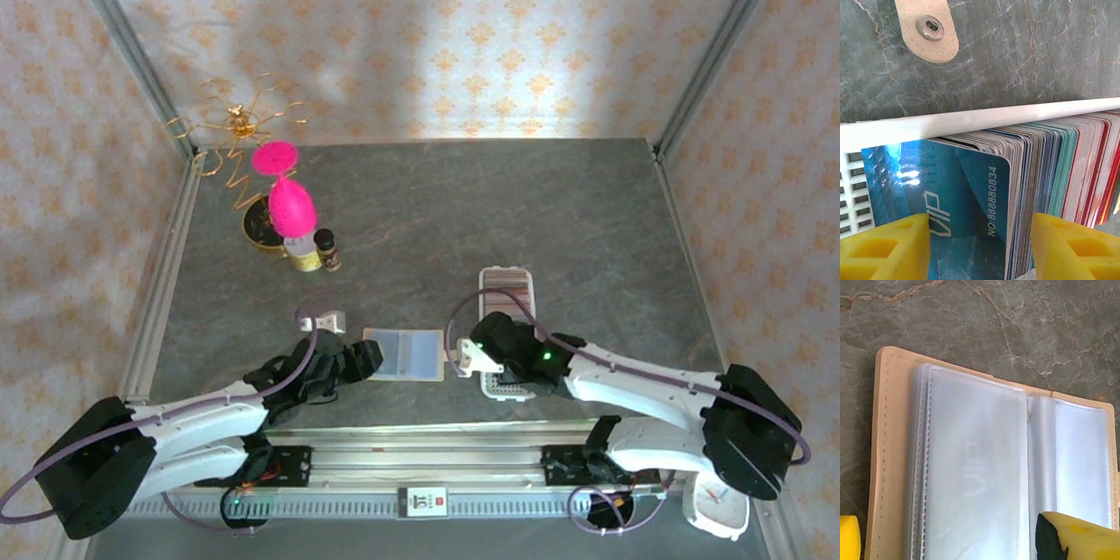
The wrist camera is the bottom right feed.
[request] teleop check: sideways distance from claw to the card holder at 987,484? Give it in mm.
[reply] 16 mm to the right to line up with the card holder at 987,484.
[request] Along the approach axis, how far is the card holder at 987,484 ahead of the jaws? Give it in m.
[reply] 0.032 m more.
